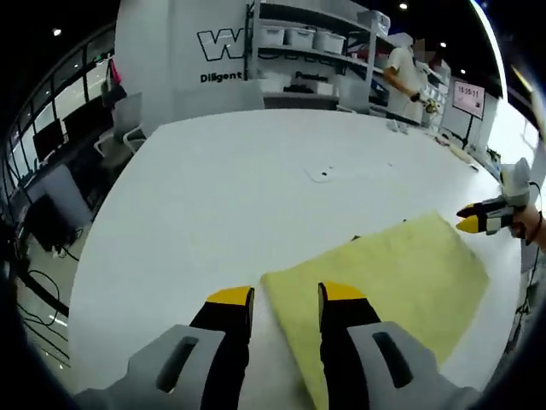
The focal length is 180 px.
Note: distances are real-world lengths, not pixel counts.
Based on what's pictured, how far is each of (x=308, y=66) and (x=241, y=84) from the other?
6.593ft

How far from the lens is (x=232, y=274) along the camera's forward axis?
0.618 feet

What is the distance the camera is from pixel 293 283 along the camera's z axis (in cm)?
18.1

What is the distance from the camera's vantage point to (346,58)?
1508 millimetres

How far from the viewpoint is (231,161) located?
1.240 feet

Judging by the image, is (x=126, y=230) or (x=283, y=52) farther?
(x=283, y=52)

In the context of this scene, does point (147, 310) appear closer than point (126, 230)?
Yes

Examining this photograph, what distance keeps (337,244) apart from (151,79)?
7.901ft

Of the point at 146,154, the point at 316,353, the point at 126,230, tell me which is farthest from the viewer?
the point at 146,154

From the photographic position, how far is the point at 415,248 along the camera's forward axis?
0.685 ft

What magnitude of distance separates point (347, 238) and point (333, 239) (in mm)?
20

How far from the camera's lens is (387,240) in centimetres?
22.4

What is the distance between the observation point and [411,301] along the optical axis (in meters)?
0.15

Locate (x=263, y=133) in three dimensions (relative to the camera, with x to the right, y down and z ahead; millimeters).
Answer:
(-42, -215, 514)

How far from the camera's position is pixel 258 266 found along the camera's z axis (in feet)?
0.65

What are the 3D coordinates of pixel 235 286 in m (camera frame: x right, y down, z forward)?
(-0.045, 0.087, 0.177)

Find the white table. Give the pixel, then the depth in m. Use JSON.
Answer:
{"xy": [213, 197], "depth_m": 0.286}

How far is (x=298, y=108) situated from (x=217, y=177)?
2309 mm

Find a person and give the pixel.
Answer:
(406,73)

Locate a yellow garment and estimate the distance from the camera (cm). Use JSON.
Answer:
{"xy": [387, 270], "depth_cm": 18.9}
